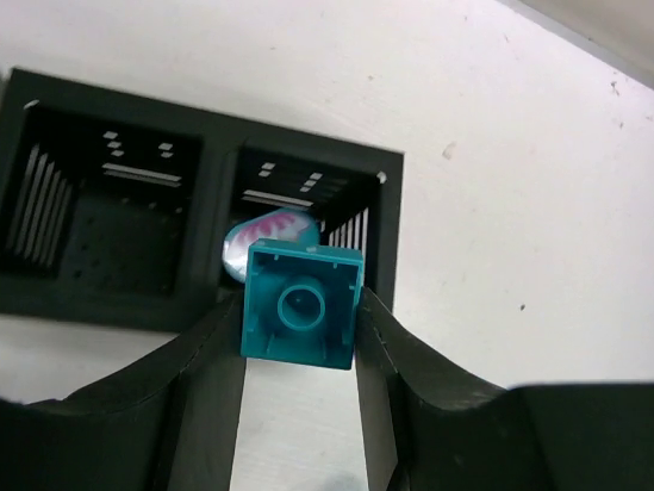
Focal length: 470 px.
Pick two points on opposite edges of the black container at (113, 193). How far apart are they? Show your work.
Physical size ≈ 10.2 cm
Edges: (163, 329), (210, 112)
Apparent size = √((210 - 163)² + (329 - 112)²) = 222 px
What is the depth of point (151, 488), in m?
0.065
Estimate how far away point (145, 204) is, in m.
0.311
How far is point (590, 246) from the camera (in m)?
0.434
